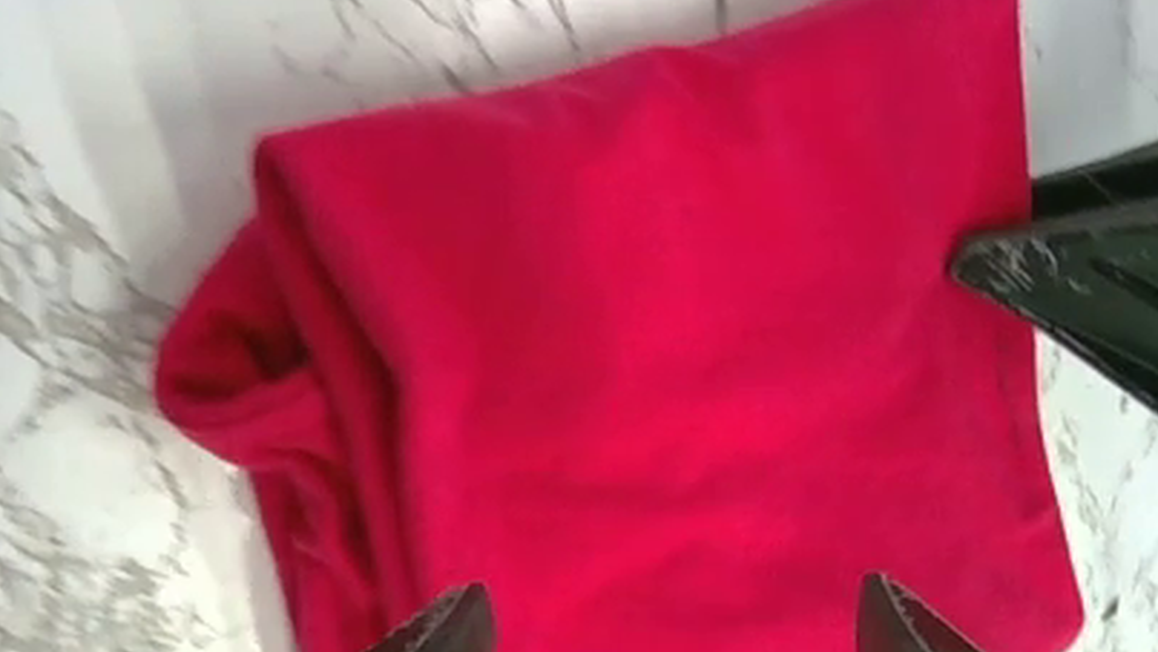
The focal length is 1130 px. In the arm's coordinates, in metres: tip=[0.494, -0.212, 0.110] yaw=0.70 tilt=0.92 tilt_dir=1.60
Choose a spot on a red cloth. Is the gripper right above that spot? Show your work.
Red cloth: pixel (610, 343)
Going straight down, the gripper lands at: (435, 512)
Offset right in the picture ≈ 0.038 m
Offset up in the picture ≈ 0.027 m
Picture right, in the arm's axes = (cos(yaw), sin(yaw)) = (cos(0.70), sin(0.70)) = (0.765, 0.644)
Picture up, in the arm's axes = (-sin(yaw), cos(yaw)) = (-0.644, 0.765)
Move = offset right × picture right + offset up × picture up = 0.038 × (0.765, 0.644) + 0.027 × (-0.644, 0.765) = (0.012, 0.045) m
Target = tip + move = (0.494, -0.212) + (0.012, 0.045) = (0.506, -0.167) m
Length of the move = √(0.012² + 0.045²) = 0.047 m
Lined up (within 0.02 m)? 0.047 ≥ 0.02, so no
